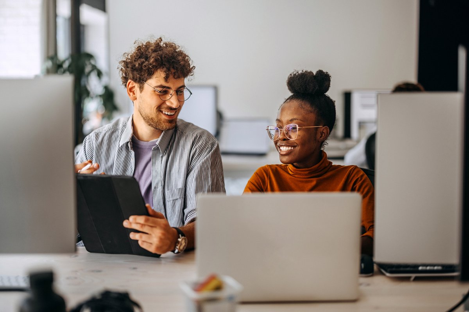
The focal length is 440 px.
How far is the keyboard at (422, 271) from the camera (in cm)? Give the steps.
Edges: (379, 270), (458, 271)
True span ≈ 19.0 cm
Apparent span = √((458 - 379)² + (271 - 270)²) = 79 px
Depth = focal length · true span / apparent span = 440 · 19.0 / 79 = 105.8 cm
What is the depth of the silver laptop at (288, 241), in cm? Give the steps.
Edges: (196, 247), (360, 247)
True span ≈ 32.9 cm
Apparent span = 360 - 196 = 164 px
Depth = focal length · true span / apparent span = 440 · 32.9 / 164 = 88.3 cm
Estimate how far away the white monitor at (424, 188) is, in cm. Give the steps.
Edges: (418, 92), (418, 264)
True span ≈ 34.9 cm
Apparent span = 264 - 92 = 172 px
Depth = focal length · true span / apparent span = 440 · 34.9 / 172 = 89.3 cm
